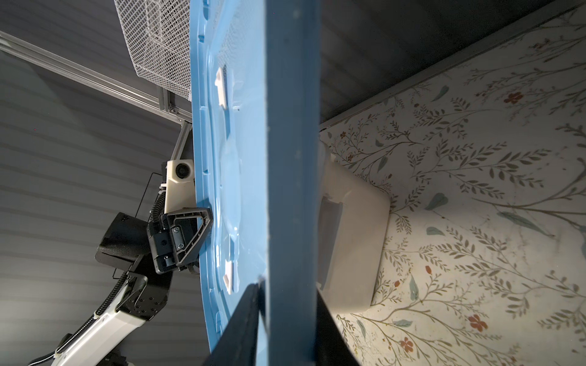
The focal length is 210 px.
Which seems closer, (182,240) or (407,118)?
(182,240)

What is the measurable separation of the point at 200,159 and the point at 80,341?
1.208 feet

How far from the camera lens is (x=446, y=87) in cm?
32.2

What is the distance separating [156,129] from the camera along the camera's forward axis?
2.651ft

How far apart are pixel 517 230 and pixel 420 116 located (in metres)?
0.200

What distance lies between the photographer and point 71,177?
0.678 m

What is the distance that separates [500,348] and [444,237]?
0.346 ft

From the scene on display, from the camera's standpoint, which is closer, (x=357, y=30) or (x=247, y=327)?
(x=247, y=327)

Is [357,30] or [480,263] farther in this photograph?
[357,30]

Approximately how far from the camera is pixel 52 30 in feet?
1.962

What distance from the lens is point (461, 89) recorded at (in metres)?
0.301

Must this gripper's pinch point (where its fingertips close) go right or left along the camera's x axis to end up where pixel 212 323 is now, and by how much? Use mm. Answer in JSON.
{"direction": "left", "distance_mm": 90}

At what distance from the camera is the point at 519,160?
0.226 meters

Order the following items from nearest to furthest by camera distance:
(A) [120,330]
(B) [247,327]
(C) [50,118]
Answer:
(B) [247,327], (A) [120,330], (C) [50,118]

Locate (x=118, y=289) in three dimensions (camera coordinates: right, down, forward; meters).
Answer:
(-0.272, 0.175, 0.342)

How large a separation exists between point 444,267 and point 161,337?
0.942 metres

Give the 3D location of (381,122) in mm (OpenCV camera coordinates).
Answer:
(203, -107, 421)

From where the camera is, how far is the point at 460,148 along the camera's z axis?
11.02 inches

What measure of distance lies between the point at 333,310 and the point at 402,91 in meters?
0.392

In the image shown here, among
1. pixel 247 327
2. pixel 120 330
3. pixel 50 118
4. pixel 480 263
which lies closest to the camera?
pixel 247 327

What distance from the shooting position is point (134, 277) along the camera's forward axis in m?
0.330

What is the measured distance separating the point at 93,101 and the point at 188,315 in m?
0.822

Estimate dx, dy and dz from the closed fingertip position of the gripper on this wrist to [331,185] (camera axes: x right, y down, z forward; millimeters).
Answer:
(61, -41, 159)

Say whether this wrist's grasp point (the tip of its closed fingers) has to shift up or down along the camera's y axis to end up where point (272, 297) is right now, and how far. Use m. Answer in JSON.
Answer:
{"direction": "up", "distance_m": 0.016}

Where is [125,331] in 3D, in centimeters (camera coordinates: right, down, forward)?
(-26.2, 24.2, 34.4)

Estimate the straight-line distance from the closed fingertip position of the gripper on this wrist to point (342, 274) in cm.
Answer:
21.3

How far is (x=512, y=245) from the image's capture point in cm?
21.2
